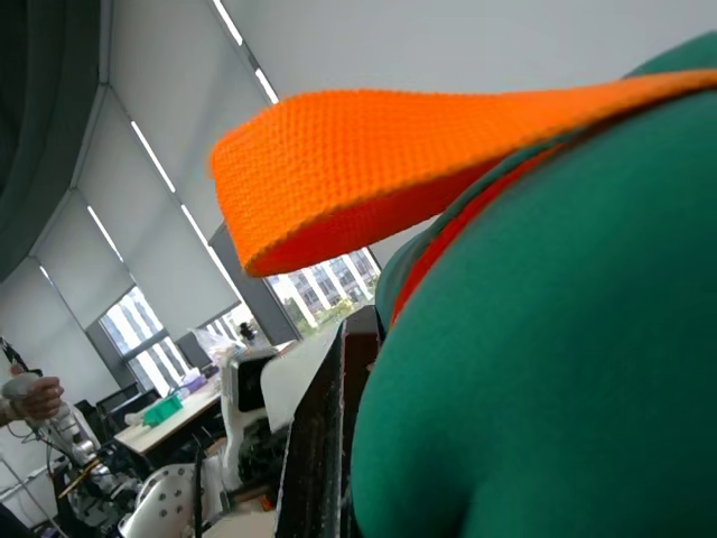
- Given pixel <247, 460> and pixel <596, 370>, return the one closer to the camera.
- pixel <596, 370>
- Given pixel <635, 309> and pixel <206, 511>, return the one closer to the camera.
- pixel <635, 309>
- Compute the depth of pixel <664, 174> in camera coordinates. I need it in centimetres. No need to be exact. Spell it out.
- seven centimetres
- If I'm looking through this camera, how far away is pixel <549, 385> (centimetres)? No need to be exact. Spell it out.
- seven centimetres
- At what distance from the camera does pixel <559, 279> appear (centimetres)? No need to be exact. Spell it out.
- seven centimetres
